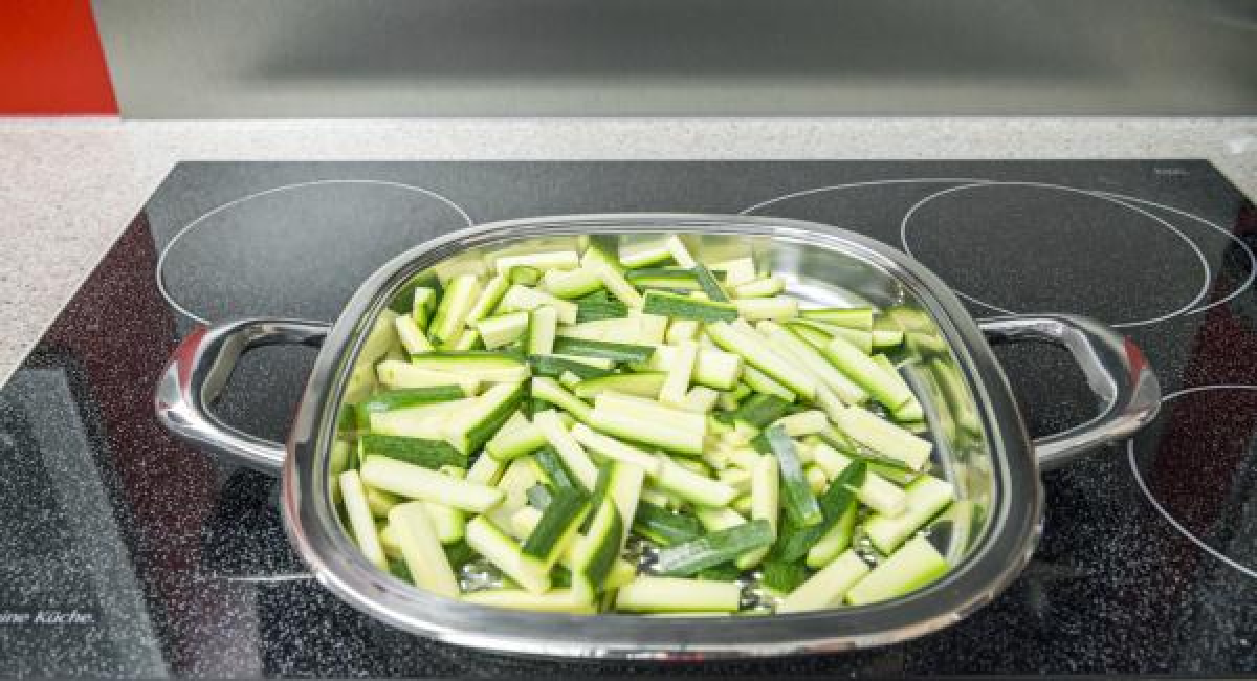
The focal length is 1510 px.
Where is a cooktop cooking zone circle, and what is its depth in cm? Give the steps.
Location: (1052, 206)
Endpoints: (742, 210), (1253, 277)
Apparent size = sqrt((1253 - 742)^2 + (277 - 210)^2) = 515 px
True size ≈ 27.8 cm
Distance from the camera = focal length * true size / apparent size = 1510 * 27.8 / 515 = 81.5 cm
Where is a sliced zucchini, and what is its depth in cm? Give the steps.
Location: (428, 485)
Endpoints: (363, 468), (499, 501)
Apparent size = sqrt((499 - 363)^2 + (501 - 468)^2) = 140 px
True size ≈ 5.4 cm
Distance from the camera = focal length * true size / apparent size = 1510 * 5.4 / 140 = 58.2 cm
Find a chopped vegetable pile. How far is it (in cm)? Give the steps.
Location: (640, 443)
Endpoints: (350, 418), (954, 493)
Apparent size = sqrt((954 - 350)^2 + (493 - 418)^2) = 609 px
True size ≈ 24.2 cm
Distance from the camera = focal length * true size / apparent size = 1510 * 24.2 / 609 = 60.0 cm
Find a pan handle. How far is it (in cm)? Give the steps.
Location: (210, 380)
Endpoints: (189, 441), (265, 319)
Apparent size = sqrt((265 - 189)^2 + (441 - 319)^2) = 144 px
True size ≈ 5.6 cm
Distance from the camera = focal length * true size / apparent size = 1510 * 5.6 / 144 = 58.7 cm
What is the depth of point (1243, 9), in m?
0.911
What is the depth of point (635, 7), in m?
0.915
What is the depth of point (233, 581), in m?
0.574
